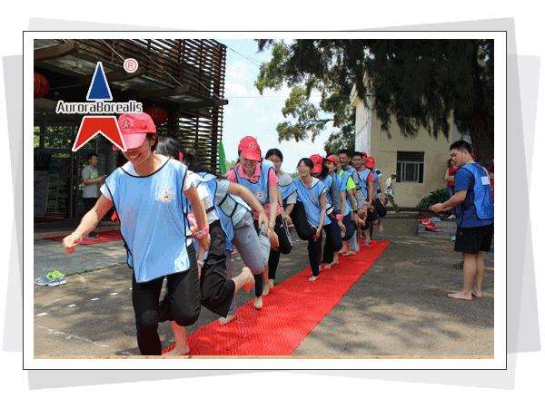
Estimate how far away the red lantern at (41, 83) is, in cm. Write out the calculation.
Endpoints: (35, 71), (35, 98)
Actual size ≈ 40.5 cm
Size in the image = 98 - 71 = 27 px
Focal length ≈ 440 px
Depth = focal length × actual size / size in the image = 440 × 40.5 / 27 = 660.0 cm
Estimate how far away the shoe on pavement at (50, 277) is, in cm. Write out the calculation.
Endpoints: (35, 282), (64, 276)
Actual size ≈ 34.3 cm
Size in the image = √((64 - 35)² + (282 - 276)²) = 30 px
Depth = focal length × actual size / size in the image = 440 × 34.3 / 30 = 503.1 cm
